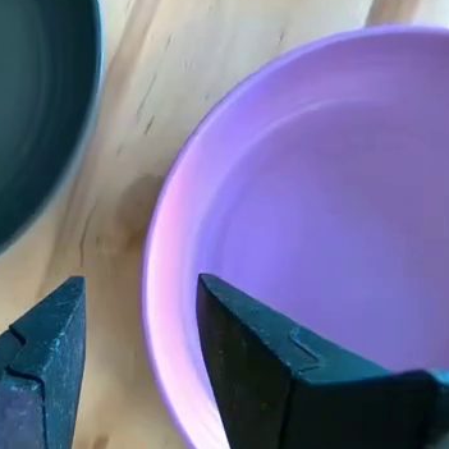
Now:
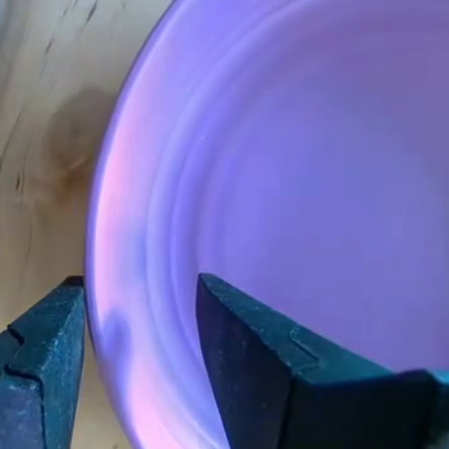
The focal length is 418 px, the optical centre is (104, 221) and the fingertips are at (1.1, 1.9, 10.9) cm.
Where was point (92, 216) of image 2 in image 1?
[147, 258]
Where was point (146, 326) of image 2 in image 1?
[185, 350]
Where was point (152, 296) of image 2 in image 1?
[187, 325]
